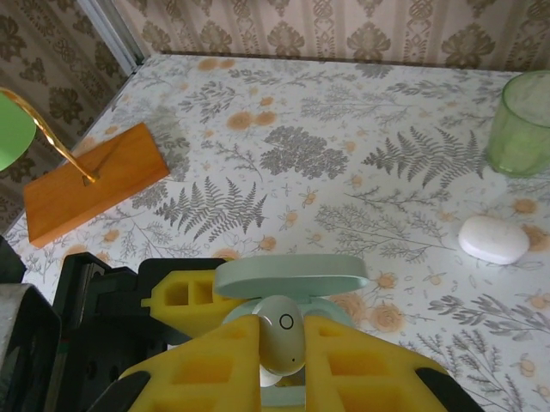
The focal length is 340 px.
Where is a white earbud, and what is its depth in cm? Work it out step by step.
Location: (281, 319)
Opposite edges: (275, 295), (284, 375)
Span in pixels = √((284 − 275)² + (375 − 295)²) = 81 px
Physical span ≈ 2.1 cm
Distance from the camera = focal length × physical span ÷ span in pixels = 340 × 2.1 ÷ 81 = 8.8 cm
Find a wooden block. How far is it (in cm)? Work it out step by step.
Location: (62, 201)
Opposite edges: (27, 219), (156, 146)
Span in pixels = √((156 − 27)² + (219 − 146)²) = 148 px
Physical span ≈ 21.1 cm
Distance from the camera = focal length × physical span ÷ span in pixels = 340 × 21.1 ÷ 148 = 48.5 cm
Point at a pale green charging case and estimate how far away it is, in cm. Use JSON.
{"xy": [318, 272], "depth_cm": 11.3}
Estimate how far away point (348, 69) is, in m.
0.542
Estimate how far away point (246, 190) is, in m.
0.452
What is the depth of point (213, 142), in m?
0.513
